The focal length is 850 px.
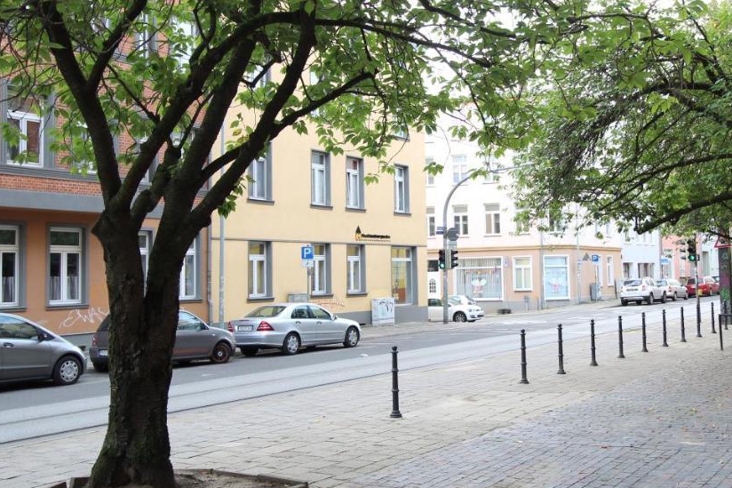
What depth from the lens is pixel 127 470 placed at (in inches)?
272

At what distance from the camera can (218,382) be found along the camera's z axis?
17.1m

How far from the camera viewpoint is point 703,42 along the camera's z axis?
1394 centimetres

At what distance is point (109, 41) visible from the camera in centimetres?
758

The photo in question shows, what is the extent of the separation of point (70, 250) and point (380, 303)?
48.7ft

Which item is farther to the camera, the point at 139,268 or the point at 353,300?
the point at 353,300

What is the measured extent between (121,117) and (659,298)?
48.9 meters

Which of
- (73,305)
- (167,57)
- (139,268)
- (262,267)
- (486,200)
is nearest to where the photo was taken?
(139,268)

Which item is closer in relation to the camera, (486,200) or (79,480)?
(79,480)

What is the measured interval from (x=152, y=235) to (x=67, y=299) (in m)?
3.40

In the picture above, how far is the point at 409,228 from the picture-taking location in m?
40.0

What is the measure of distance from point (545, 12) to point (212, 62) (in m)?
3.07

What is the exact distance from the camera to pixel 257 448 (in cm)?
938

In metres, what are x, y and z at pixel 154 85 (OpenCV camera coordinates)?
(-2.20, -1.65, 9.02)

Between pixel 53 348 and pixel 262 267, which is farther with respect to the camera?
pixel 262 267

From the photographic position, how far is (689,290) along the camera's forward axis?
59.9 metres

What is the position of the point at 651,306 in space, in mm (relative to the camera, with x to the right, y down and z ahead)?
(17093, 3732, 49751)

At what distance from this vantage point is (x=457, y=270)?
5762 cm

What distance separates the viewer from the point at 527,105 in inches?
394

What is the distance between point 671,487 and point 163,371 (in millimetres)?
4308

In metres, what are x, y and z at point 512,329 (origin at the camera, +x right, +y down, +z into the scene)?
(5.70, 3.32, 32.83)

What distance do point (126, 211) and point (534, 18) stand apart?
4124 mm

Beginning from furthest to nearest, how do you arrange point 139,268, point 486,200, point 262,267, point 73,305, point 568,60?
point 486,200, point 262,267, point 73,305, point 568,60, point 139,268
